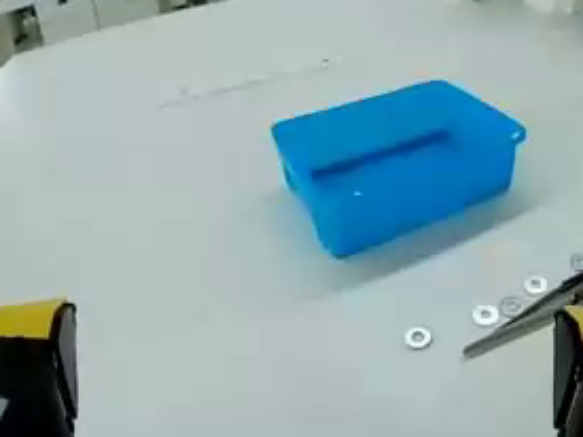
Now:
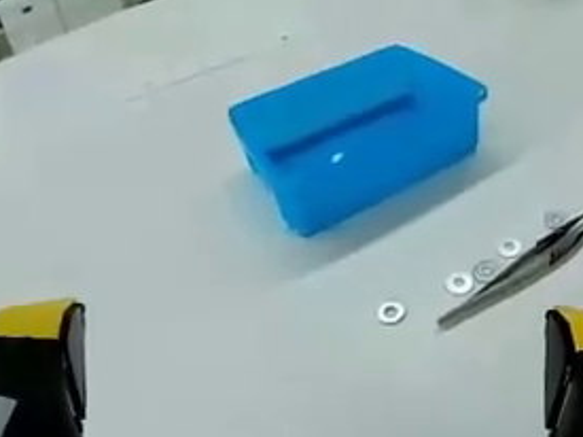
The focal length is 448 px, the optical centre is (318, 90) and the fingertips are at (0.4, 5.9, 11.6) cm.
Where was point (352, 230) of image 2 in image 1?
[386, 254]
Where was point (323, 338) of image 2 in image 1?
[349, 358]
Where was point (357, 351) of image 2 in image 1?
[380, 373]
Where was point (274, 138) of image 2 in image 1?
[314, 159]
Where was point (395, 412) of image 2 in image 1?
[415, 436]
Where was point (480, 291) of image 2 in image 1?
[505, 324]
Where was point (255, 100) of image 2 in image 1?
[299, 120]
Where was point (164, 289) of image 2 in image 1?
[191, 296]
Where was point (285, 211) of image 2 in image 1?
[320, 230]
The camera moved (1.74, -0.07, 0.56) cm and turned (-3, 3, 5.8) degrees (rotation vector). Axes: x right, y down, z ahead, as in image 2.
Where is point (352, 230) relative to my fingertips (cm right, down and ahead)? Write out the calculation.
Match in image 1: (386, 254)
Lens distortion: too large to triangulate
Estimated depth: about 29.1 cm
Right of the camera: about 2.3 cm
Down from the camera: about 9.4 cm
From the fingertips = (right, down, depth) - fingertips = (2.3, 9.4, 29.1) - (0.4, 5.9, 11.6) = (1.9, 3.5, 17.5) cm
Between the fingers? no
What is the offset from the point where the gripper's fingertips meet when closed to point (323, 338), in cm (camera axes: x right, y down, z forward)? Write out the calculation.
Match in image 1: (349, 358)
Lens distortion: too large to triangulate
Estimated depth: about 22.1 cm
Right of the camera: about 0.2 cm
Down from the camera: about 13.7 cm
From the fingertips = (right, down, depth) - fingertips = (0.2, 13.7, 22.1) - (0.4, 5.9, 11.6) = (-0.2, 7.8, 10.5) cm
Between the fingers? no
